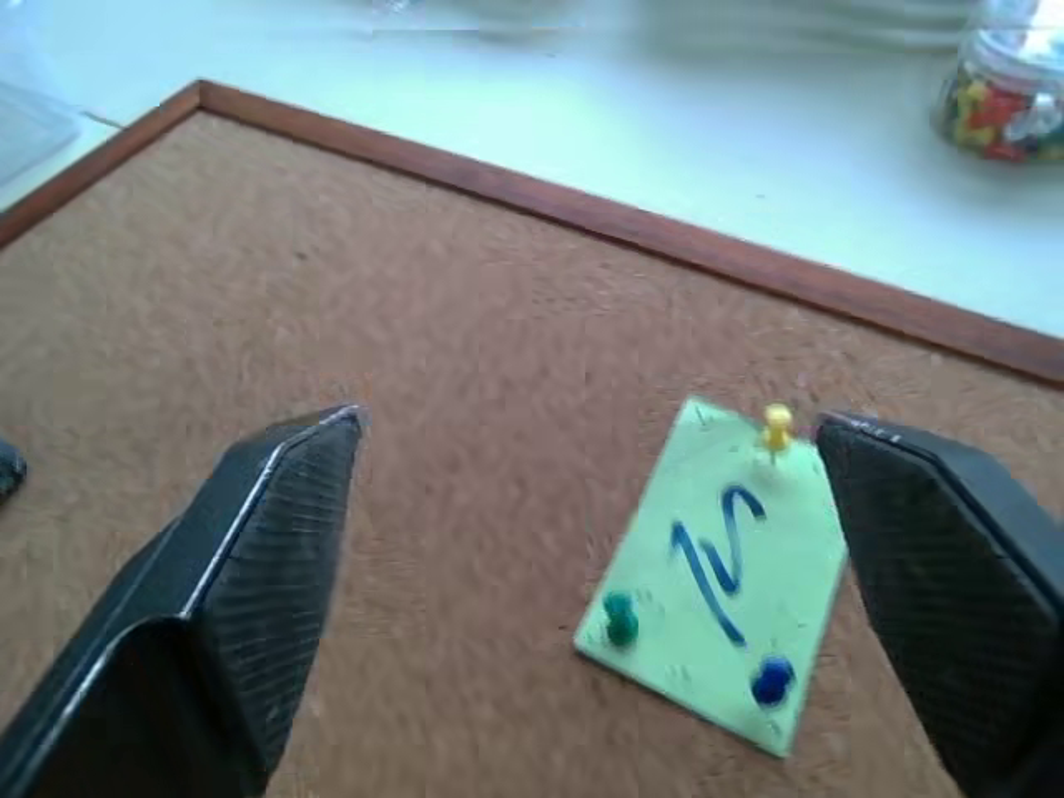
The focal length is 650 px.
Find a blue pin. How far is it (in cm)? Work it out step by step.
Location: (772, 682)
Endpoints: (761, 707), (783, 658)
Size in the image = sqrt((783 - 761)^2 + (707 - 658)^2) = 54 px
True size ≈ 1.1 cm
Distance = focal length * true size / size in the image = 650 * 1.1 / 54 = 13.2 cm
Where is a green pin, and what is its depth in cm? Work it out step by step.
Location: (619, 624)
Endpoints: (618, 593), (624, 647)
Size in the image = sqrt((624 - 618)^2 + (647 - 593)^2) = 54 px
True size ≈ 1.3 cm
Distance = focal length * true size / size in the image = 650 * 1.3 / 54 = 15.6 cm
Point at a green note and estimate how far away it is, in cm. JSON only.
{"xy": [724, 574], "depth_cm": 15.9}
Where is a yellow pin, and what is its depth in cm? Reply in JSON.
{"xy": [775, 426], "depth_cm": 17.6}
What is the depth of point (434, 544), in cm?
17.5
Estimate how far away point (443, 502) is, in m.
0.182
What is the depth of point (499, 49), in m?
0.310
